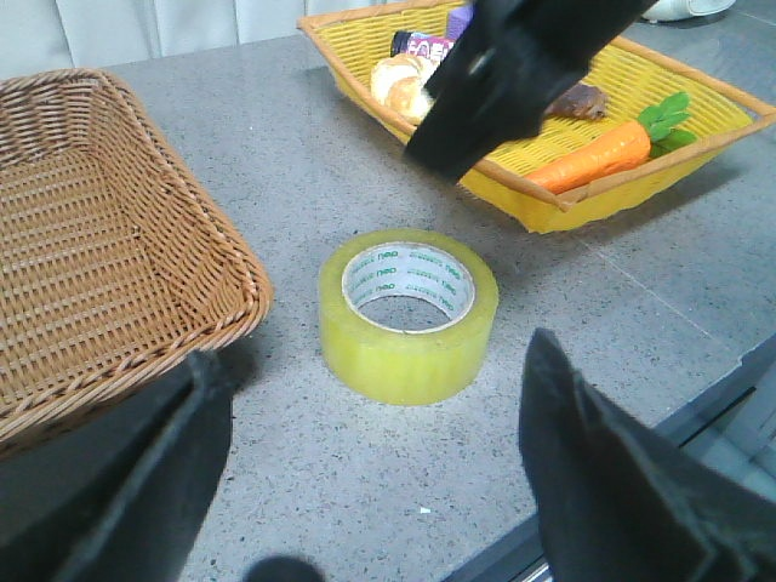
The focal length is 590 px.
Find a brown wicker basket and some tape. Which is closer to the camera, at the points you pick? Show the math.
Brown wicker basket: pixel (127, 273), depth ~ 40.5 cm
Tape: pixel (397, 366), depth ~ 33.2 cm
Compare the depths: 33.2 < 40.5
Closer: tape
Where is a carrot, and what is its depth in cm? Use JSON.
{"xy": [626, 146], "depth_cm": 49.8}
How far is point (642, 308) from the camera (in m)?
0.427
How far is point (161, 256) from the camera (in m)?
0.405
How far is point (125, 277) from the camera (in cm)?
40.0
